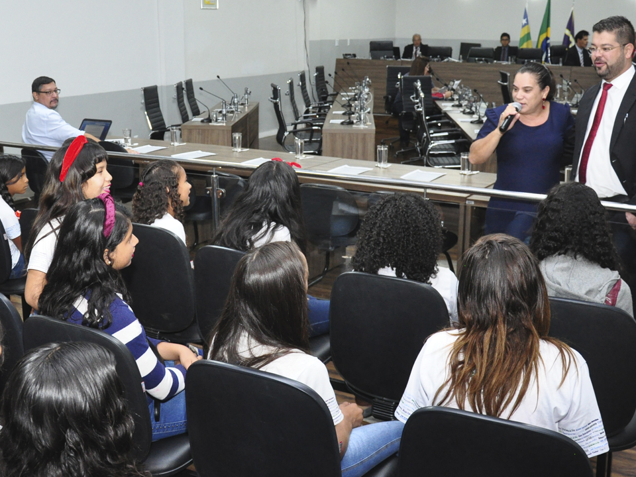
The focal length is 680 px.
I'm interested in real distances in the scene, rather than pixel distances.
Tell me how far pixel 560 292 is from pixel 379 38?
15.0m

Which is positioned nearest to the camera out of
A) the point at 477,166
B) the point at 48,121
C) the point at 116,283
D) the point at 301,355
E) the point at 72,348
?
the point at 72,348

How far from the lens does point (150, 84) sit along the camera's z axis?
9.02 meters

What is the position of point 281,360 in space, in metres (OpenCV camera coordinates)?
(-0.09, 0.30, 1.67)

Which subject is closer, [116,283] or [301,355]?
[301,355]

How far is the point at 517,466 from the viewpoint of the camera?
4.50 ft

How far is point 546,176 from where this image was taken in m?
3.42

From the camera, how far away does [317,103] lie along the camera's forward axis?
455 inches

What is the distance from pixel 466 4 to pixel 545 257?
1651 centimetres

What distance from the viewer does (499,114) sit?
3.44m

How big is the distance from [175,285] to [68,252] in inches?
28.7

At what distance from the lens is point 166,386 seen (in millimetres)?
1945

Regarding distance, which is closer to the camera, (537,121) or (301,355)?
(301,355)

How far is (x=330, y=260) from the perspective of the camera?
3.81 meters

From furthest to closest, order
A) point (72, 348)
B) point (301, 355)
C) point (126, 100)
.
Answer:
1. point (126, 100)
2. point (301, 355)
3. point (72, 348)

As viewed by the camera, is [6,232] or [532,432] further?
[6,232]

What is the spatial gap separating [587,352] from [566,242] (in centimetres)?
48

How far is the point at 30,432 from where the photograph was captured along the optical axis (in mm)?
1138

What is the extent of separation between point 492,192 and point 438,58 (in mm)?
11052

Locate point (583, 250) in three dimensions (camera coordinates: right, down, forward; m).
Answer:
(0.91, 0.04, 2.41)

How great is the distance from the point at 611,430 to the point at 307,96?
9.58 metres

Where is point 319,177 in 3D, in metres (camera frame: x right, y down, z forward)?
(0.01, -0.34, 3.76)

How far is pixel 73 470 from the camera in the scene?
115 cm
